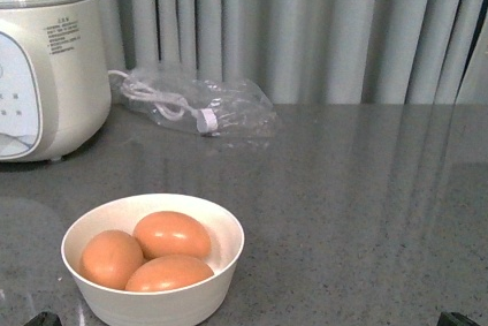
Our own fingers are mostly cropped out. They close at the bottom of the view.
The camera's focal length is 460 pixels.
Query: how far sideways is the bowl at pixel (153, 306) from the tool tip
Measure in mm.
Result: left 36 mm
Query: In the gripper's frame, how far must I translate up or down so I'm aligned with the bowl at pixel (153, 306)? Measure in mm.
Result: down 101 mm
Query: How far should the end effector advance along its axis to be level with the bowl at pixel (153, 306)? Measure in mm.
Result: 124 mm
